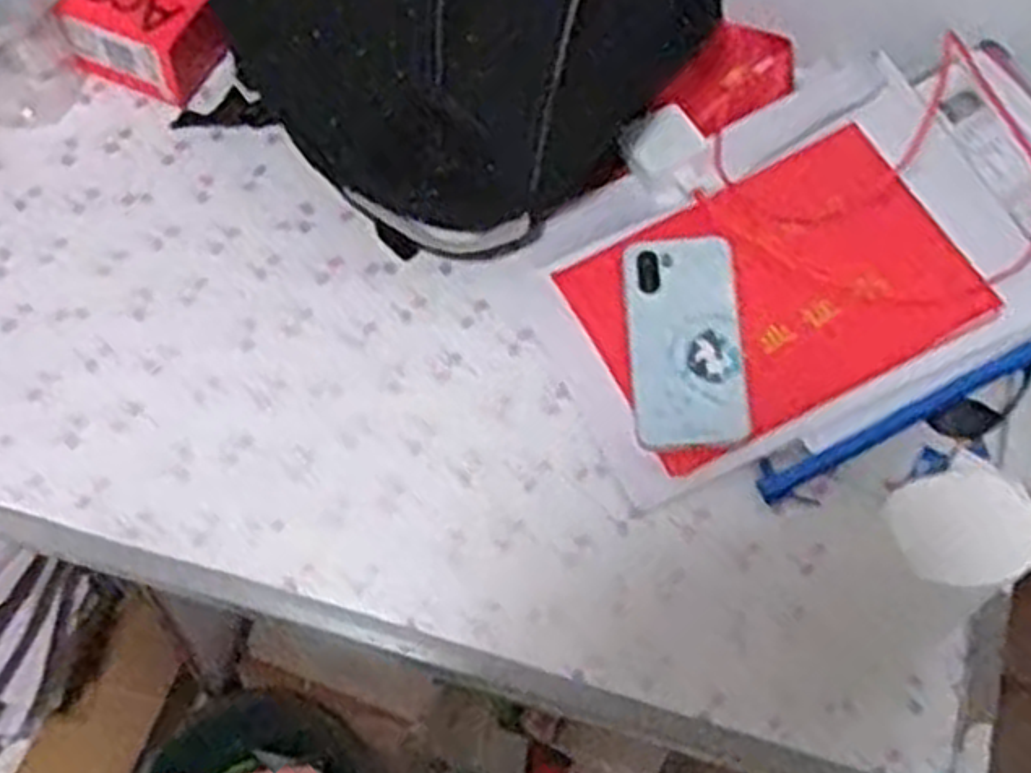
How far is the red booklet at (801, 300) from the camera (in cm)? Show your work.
Edges: (611, 381), (931, 214)
True span ≈ 26.2 cm
Span in the image = √((931 − 611)² + (381 − 214)²) = 361 px
Focal length ≈ 1190 px
Distance = focal length × true span / span in the image = 1190 × 26.2 / 361 = 86.4 cm
